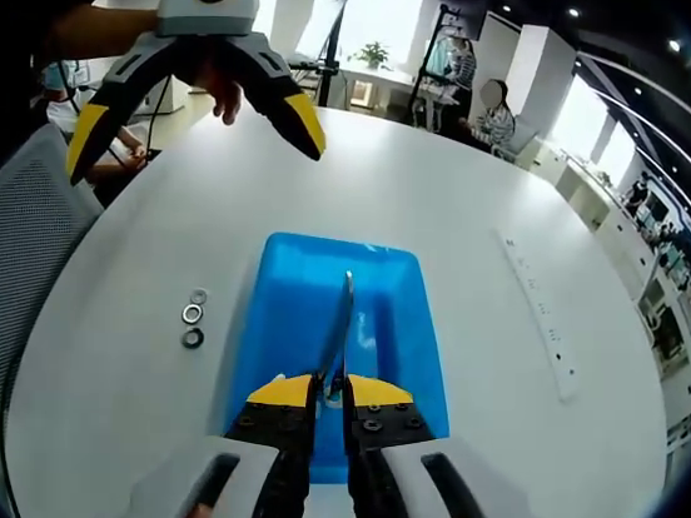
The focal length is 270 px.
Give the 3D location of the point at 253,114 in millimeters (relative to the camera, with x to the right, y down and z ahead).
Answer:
(-213, -342, 529)

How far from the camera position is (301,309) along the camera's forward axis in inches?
8.53

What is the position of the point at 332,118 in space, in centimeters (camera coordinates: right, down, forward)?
(-3.0, -35.3, 59.6)

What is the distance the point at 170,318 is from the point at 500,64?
4685mm

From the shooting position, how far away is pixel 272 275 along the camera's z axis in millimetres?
203

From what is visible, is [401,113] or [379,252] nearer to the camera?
[379,252]

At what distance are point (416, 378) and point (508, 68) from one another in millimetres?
4694

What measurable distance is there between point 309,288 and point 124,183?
0.80 metres

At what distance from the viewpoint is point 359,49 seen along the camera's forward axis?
90.35 inches

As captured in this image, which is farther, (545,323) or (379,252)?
(545,323)

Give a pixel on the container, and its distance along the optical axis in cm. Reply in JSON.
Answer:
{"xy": [399, 290], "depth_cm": 22.4}

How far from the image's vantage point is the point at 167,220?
0.822ft

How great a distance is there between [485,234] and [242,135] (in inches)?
18.14

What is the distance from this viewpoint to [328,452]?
0.14 metres

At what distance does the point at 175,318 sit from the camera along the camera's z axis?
18.2 cm

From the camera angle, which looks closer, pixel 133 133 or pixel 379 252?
pixel 379 252

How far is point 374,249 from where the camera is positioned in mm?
213

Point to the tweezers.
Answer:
[338,327]

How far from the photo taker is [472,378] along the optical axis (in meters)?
0.20
